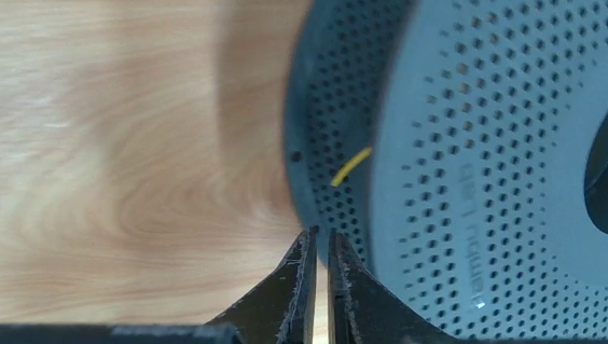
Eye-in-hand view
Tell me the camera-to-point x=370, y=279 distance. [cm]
10.2

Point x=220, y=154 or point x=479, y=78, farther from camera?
point x=220, y=154

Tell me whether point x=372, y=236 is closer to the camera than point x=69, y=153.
Yep.

